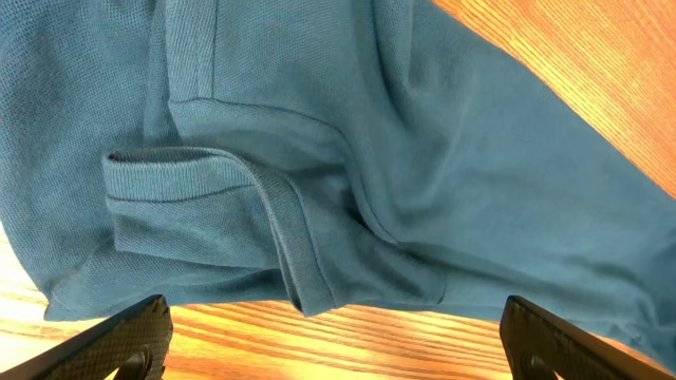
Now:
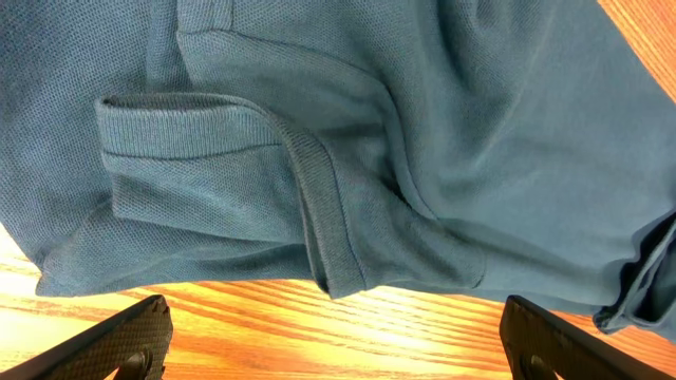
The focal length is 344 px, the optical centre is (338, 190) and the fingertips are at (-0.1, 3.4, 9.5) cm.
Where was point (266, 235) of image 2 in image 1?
[245, 262]
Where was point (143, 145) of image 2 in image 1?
[140, 191]
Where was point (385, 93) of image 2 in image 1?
[342, 140]
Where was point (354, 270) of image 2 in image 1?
[323, 291]
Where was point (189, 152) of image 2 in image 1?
[178, 195]
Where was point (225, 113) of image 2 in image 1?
[208, 163]
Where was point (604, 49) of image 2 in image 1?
[531, 96]
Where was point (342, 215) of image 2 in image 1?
[310, 243]
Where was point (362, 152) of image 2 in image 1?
[327, 188]
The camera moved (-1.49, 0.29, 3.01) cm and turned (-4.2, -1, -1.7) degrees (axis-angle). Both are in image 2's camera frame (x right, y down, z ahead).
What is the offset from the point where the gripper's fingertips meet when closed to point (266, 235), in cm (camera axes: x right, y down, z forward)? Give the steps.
Same point in image 1: (245, 262)
Lens distortion: small
Without the rotation = (245, 262) rotated by (4.2, 1, 1.7) degrees = (251, 233)
Parallax in x = 251 - 266 = -15 px
Pixels from centre = 251 - 338 = -87 px
Depth = (focal length * move right - pixels from centre * move ahead) / parallax = (344 * (-1.49) - (-87) * 3.01) / (-15) = (-512.56 - (-261.87)) / (-15) = -250.69 / (-15) = 16.7 cm
Right of the camera = (x - centre x) * depth / focal length = (266 - 338) * 16.7 / 344 = -3.5 cm
Down from the camera = (y - centre y) * depth / focal length = (235 - 190) * 16.7 / 344 = 2.2 cm
From the fingertips = (right, down, depth) - fingertips = (-3.5, 2.2, 16.7) - (-0.1, 3.4, 9.5) = (-3.4, -1.2, 7.2) cm
Between the fingers? no
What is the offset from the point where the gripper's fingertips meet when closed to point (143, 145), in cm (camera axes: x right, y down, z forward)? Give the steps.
Same point in image 1: (140, 191)
Lens distortion: small, but the parallax is too slight for a reliable depth
Depth by eye ~ 13.8 cm
Right of the camera = (x - centre x) * depth / focal length = (143 - 338) * 13.8 / 344 = -7.8 cm
Down from the camera = (y - centre y) * depth / focal length = (145 - 190) * 13.8 / 344 = -1.8 cm
From the fingertips = (right, down, depth) - fingertips = (-7.8, -1.8, 13.8) - (-0.1, 3.4, 9.5) = (-7.7, -5.2, 4.3) cm
Between the fingers? no
